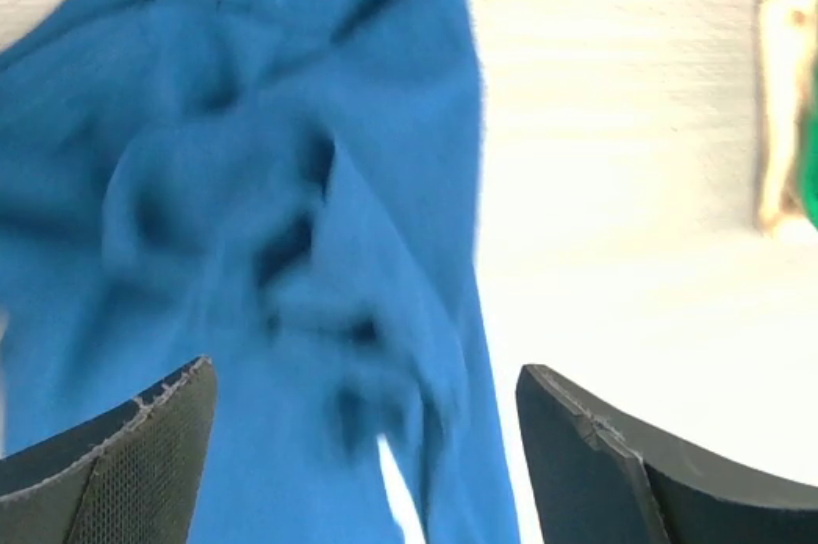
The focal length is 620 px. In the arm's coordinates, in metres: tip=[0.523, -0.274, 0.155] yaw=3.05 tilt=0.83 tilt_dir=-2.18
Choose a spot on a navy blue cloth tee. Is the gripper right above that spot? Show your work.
Navy blue cloth tee: at (218, 163)
Spot straight below the gripper: (229, 286)
Gap right in the picture ~ -0.005 m
Gap up in the picture ~ 0.051 m
Picture right, in the arm's axes = (cos(yaw), sin(yaw)) = (cos(3.05), sin(3.05)) = (-0.996, 0.091)
Picture up, in the arm's axes = (-sin(yaw), cos(yaw)) = (-0.091, -0.996)
Move = gap right * picture right + gap up * picture up = -0.005 * (-0.996, 0.091) + 0.051 * (-0.091, -0.996) = (0.000, -0.051) m
Goal = tip + move = (0.523, -0.274) + (0.000, -0.051) = (0.523, -0.325) m
Length of the move = sqrt(0.000**2 + (-0.051)**2) = 0.051 m
Lined up (within 0.02 m)? 0.051 >= 0.02, so no
